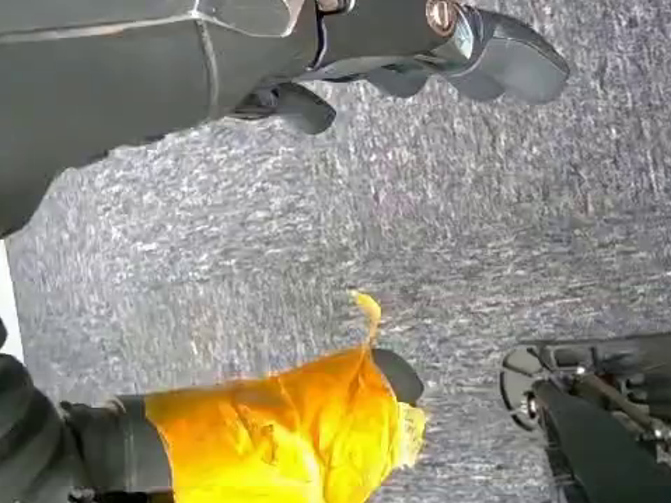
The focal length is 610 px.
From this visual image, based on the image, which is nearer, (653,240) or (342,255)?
(653,240)

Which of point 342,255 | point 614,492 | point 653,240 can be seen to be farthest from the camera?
point 342,255

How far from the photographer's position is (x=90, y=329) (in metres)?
1.09

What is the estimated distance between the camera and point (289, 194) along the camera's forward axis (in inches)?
30.77

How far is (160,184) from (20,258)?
1.443 feet

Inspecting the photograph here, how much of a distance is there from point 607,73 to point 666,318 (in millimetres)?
233

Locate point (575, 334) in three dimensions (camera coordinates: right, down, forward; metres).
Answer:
(0.238, 0.082, 0.574)

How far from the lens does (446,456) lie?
0.69 meters

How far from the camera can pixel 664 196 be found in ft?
1.66

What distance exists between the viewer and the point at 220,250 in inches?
34.32

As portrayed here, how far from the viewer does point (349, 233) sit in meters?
0.73

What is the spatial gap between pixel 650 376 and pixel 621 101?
25.4 cm

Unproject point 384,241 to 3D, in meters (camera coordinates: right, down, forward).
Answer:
(0.059, -0.011, 0.702)

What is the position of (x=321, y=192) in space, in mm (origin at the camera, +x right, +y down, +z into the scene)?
(-15, -72, 749)

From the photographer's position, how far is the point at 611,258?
1.781 feet

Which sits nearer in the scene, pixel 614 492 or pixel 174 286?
pixel 614 492

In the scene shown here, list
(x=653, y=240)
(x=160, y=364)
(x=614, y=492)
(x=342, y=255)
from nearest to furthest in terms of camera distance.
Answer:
1. (x=614, y=492)
2. (x=653, y=240)
3. (x=342, y=255)
4. (x=160, y=364)

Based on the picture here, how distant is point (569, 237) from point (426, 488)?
35.2cm

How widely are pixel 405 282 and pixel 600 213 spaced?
23.4 centimetres

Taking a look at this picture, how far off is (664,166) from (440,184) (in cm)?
22.9

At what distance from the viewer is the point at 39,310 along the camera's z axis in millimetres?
1180

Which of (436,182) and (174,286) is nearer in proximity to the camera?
(436,182)

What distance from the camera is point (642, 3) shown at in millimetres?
501
